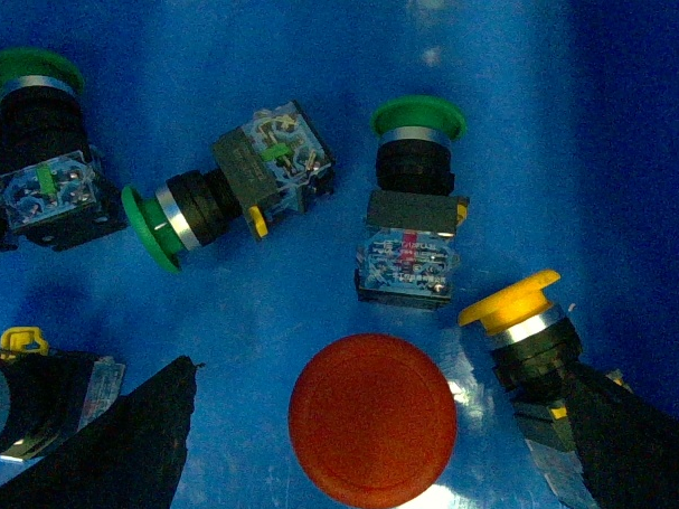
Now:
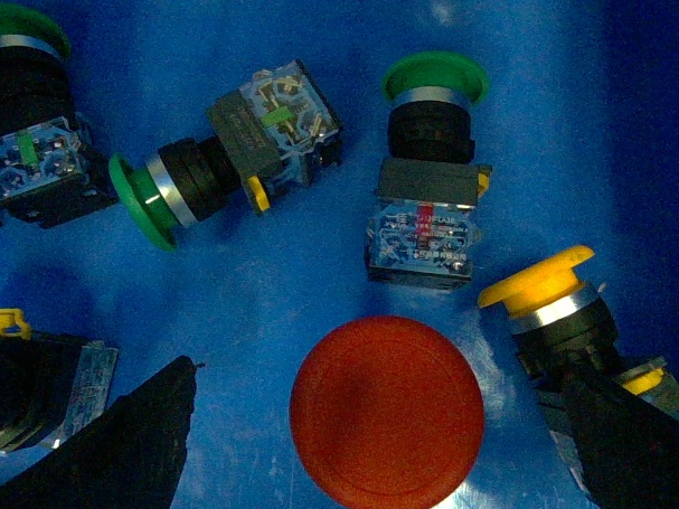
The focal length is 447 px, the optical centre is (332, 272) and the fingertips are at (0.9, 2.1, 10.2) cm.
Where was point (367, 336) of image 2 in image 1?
[356, 350]
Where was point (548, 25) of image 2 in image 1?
[522, 68]
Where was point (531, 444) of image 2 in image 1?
[508, 452]
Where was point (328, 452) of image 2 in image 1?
[322, 453]
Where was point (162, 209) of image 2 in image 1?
[170, 235]
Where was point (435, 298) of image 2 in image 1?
[419, 317]
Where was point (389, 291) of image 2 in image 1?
[377, 311]
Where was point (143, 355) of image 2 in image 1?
[149, 369]
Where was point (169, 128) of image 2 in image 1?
[174, 160]
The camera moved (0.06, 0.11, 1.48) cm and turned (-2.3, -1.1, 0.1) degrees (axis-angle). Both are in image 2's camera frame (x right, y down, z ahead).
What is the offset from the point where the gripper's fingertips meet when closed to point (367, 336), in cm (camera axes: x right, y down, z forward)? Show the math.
Same point in image 1: (356, 350)
Lens distortion: small
With the camera's turn undone = (356, 350) rotated by (2.3, 1.1, -0.1) degrees = (365, 332)
Parallax in y = 332 - 336 = -4 px, too small to triangulate
Depth ≈ 9.1 cm
Right of the camera = (x - centre x) × depth / focal length = (367 - 332) × 9.1 / 447 = 0.7 cm
Down from the camera = (y - centre y) × depth / focal length = (336 - 272) × 9.1 / 447 = 1.3 cm
Offset = (right, down, depth) - fingertips = (0.7, 1.3, 9.1) - (0.9, 2.1, 10.2) = (-0.2, -0.8, -1.1) cm
Would the fingertips close on that exact spot? maybe
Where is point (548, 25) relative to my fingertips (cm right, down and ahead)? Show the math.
Same point in image 1: (522, 68)
Lens distortion: small
With the camera's turn undone = (522, 68) rotated by (2.3, 1.1, -0.1) degrees = (536, 44)
Parallax in y = 44 - 25 = 19 px
Pixels from centre = 44 - 272 = -228 px
Depth = (focal length × move down - pixels from centre × move ahead) / parallax = (447 × 0.11 - (-228) × 1.48) / 19 = (49.17 - (-337.44)) / 19 = 386.61 / 19 = 20.3 cm
Right of the camera ≈ 9.9 cm
Down from the camera ≈ -11.4 cm
Offset = (right, down, depth) - fingertips = (9.9, -11.4, 20.3) - (0.9, 2.1, 10.2) = (9.0, -13.5, 10.1) cm
Would the fingertips close on that exact spot? no
